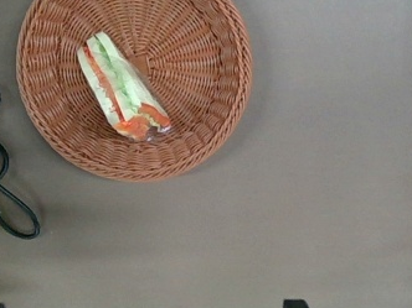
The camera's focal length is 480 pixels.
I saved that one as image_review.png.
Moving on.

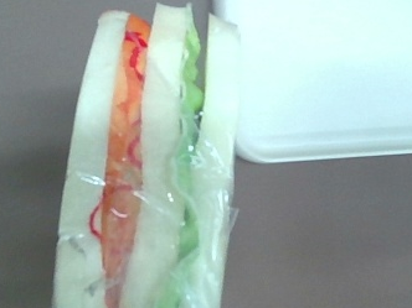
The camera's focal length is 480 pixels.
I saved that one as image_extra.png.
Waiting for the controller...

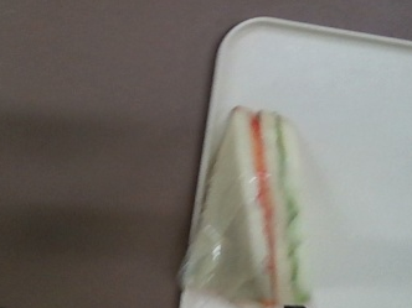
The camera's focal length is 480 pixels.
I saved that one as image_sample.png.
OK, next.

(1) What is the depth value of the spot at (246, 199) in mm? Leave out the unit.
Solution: 352
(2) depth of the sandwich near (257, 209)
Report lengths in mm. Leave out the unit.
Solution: 346
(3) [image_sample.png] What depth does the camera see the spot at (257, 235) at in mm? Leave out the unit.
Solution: 341
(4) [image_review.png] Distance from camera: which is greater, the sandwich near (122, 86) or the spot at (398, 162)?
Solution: spot at (398, 162)
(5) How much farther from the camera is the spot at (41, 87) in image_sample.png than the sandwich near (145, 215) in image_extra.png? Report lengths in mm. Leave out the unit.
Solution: 253
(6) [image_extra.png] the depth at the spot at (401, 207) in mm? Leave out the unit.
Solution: 371
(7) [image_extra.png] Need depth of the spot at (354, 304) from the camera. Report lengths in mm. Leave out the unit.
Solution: 384
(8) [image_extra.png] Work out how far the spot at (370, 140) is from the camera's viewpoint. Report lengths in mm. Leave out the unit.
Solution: 356
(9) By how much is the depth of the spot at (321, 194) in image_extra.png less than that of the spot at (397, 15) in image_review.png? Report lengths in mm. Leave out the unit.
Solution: 271
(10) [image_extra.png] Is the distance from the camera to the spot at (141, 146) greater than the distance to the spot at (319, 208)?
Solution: nope
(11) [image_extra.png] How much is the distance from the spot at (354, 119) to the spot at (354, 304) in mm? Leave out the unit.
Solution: 148
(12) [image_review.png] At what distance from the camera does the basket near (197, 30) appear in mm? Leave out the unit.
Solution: 626
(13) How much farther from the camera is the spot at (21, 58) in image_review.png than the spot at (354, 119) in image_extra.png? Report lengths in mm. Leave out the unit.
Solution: 251
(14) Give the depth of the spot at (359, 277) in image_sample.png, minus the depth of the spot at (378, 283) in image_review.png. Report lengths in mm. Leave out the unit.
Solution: -341
